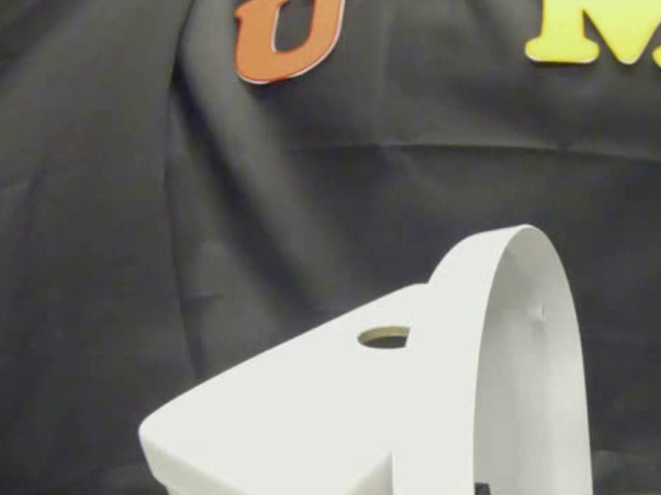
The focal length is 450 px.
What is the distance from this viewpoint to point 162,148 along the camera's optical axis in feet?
3.334

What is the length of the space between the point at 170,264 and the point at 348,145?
531 millimetres

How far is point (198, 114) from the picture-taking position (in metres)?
1.017

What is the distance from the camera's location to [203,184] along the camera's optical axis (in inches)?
41.94

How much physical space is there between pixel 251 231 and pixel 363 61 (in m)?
0.492

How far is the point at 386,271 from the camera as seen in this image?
94.7cm

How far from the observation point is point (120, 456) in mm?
950

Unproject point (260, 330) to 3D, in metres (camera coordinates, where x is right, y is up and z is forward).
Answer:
(-0.180, -0.225, 1.105)

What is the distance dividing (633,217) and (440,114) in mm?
426

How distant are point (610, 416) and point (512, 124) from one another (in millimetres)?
728

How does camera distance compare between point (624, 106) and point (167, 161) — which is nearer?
point (624, 106)

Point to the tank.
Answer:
(274, 453)

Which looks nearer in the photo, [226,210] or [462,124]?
[462,124]

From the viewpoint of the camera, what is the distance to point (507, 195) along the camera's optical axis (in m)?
0.786

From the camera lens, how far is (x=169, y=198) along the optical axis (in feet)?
3.412

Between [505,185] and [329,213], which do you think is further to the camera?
[329,213]

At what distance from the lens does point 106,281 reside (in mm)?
951

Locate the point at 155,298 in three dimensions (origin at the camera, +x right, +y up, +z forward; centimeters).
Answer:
(-44.3, -11.2, 105.0)
